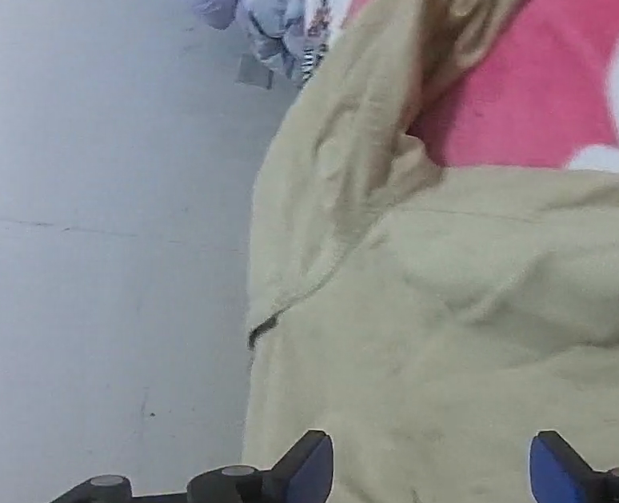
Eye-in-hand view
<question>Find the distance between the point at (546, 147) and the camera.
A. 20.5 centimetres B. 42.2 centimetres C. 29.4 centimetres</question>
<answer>C</answer>
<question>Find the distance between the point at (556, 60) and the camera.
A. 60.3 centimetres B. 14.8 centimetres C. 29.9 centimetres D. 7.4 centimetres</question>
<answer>C</answer>
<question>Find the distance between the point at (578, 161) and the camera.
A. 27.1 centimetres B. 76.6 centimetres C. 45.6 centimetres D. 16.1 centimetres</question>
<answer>A</answer>
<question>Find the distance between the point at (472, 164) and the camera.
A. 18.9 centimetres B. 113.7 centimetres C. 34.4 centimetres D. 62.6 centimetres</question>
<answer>C</answer>
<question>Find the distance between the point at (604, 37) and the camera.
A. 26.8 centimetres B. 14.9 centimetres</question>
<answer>A</answer>
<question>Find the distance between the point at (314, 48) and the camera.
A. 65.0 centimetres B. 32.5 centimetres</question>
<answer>A</answer>
